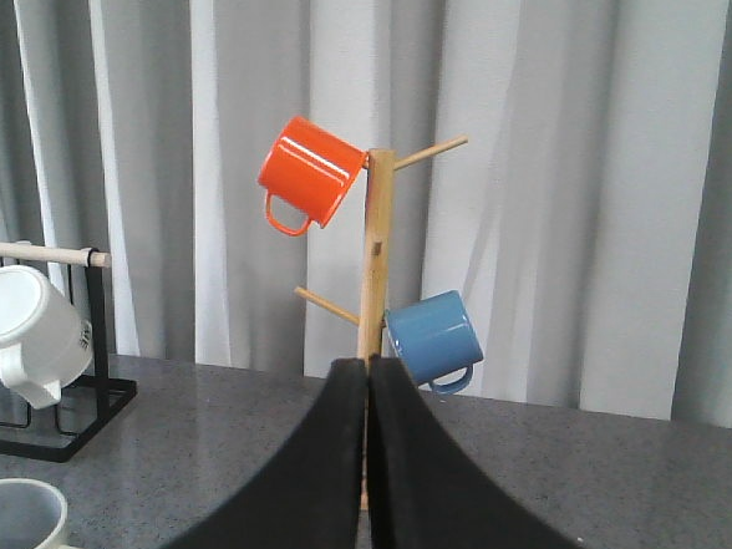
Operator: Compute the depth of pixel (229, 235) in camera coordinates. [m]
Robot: 0.705 meters
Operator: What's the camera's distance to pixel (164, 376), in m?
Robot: 0.725 meters
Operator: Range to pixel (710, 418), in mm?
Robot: 683 millimeters
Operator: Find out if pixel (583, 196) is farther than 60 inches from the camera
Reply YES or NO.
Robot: NO
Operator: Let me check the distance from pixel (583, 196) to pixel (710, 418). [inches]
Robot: 11.3 inches
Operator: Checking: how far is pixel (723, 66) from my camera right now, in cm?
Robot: 57.7 centimeters
